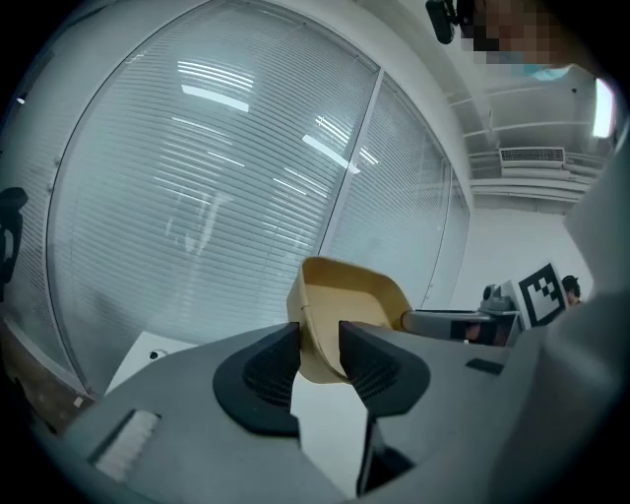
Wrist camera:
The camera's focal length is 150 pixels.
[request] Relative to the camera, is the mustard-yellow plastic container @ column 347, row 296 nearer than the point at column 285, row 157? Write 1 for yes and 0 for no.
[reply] 1
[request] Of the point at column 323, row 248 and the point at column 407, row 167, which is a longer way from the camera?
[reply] the point at column 407, row 167
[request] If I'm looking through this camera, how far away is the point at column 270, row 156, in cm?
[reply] 39.4 cm
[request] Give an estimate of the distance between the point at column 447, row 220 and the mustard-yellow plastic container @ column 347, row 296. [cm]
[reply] 145.3 cm
